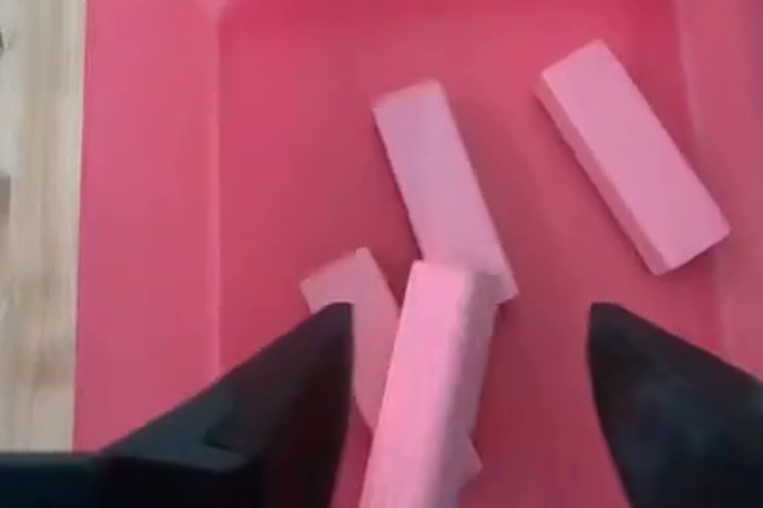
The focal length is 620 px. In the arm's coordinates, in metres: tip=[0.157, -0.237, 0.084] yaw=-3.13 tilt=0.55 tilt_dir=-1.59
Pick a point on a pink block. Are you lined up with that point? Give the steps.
Pink block: pixel (426, 402)
Going straight down, the gripper lands at: (452, 340)
Offset right in the image ≈ -0.007 m
Offset up in the image ≈ -0.017 m
Image right, in the arm's axes = (cos(yaw), sin(yaw)) = (cos(-3.13), sin(-3.13)) = (-1.000, -0.012)
Image up, in the arm's axes = (-sin(yaw), cos(yaw)) = (0.012, -1.000)
Move = offset right × image right + offset up × image up = -0.007 × (-1.000, -0.012) + (-0.017) × (0.012, -1.000) = (0.007, 0.017) m
Target = tip + move = (0.157, -0.237) + (0.007, 0.017) = (0.164, -0.220) m
Distance to move = √(0.007² + 0.017²) = 0.018 m
Lined up (within 0.02 m)? 0.018 < 0.02, so yes
